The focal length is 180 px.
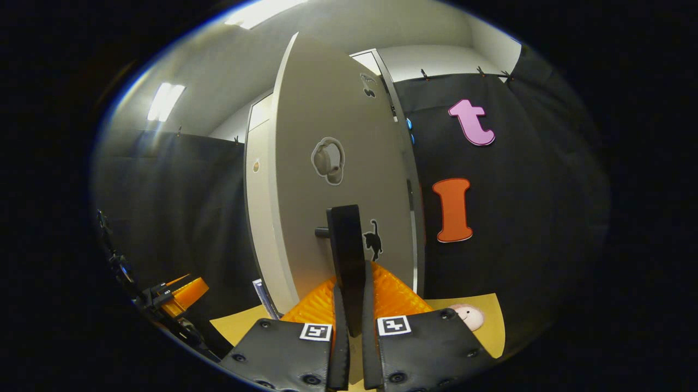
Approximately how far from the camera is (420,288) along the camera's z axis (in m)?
0.220

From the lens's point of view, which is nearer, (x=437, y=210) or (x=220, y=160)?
(x=437, y=210)

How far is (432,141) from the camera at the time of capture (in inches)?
16.57

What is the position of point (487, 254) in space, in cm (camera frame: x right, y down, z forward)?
(40.2, 18.1, 37.2)

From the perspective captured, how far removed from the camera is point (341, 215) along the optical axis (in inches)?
4.63

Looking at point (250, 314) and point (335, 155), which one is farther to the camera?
point (250, 314)

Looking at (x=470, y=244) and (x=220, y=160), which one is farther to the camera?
(x=220, y=160)

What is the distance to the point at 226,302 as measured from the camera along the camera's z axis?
759 mm

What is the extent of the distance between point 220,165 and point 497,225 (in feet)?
5.092

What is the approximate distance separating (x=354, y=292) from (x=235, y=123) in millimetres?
2419

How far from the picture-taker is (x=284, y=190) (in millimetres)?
121

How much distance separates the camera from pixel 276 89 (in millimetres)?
122

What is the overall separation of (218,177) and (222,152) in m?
0.224

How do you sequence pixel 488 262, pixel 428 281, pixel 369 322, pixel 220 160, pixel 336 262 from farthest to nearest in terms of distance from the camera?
pixel 220 160 > pixel 428 281 > pixel 488 262 > pixel 336 262 > pixel 369 322

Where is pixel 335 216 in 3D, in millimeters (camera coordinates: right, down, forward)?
(-10, 12, 115)

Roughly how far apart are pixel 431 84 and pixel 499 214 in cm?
48.6

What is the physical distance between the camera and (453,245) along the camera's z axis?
1.392ft

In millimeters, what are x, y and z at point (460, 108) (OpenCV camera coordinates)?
(318, -303, 361)

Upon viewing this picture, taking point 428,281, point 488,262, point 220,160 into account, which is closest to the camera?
point 488,262

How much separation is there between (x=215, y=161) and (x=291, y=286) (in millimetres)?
1330

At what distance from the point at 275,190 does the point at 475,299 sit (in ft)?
2.182

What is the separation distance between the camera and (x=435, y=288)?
458 mm

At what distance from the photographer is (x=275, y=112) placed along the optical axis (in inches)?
4.72
